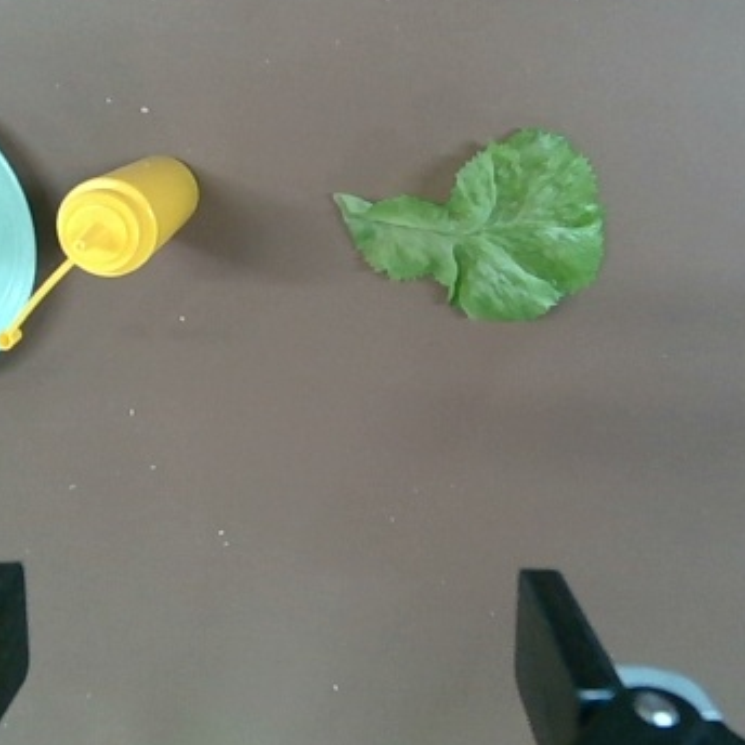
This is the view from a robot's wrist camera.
Input: Could you tell me the side and height adjustment to line the gripper up with the yellow squeeze bottle?
Output: 0.086 meters left, 0.064 meters up
Input: Estimate how far from the lens the yellow squeeze bottle is.
Output: roughly 0.386 meters
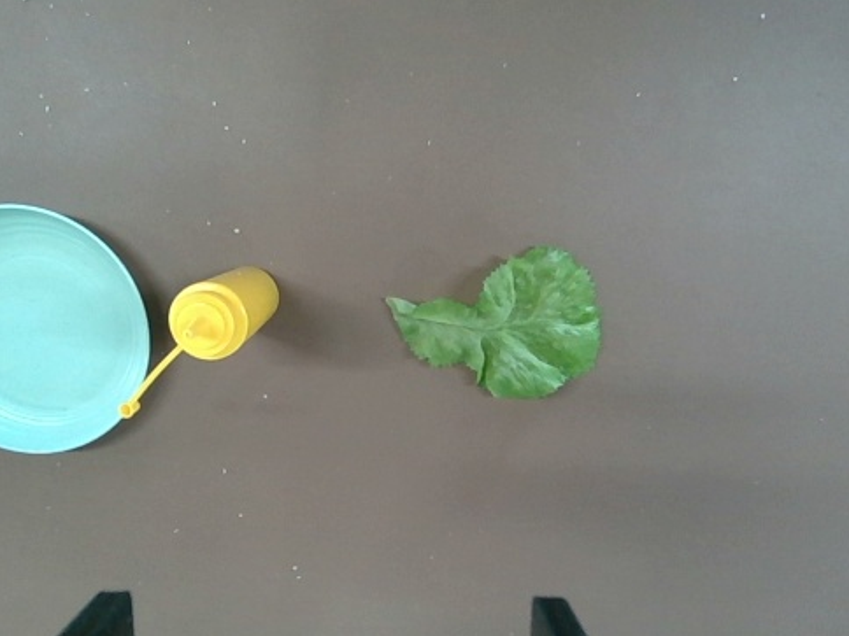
Input: Could you tell me the side and height adjustment to line the gripper up with the yellow squeeze bottle?
Output: 0.081 meters left, 0.064 meters up
Input: Estimate how far from the lens the yellow squeeze bottle is.
Output: roughly 0.396 meters
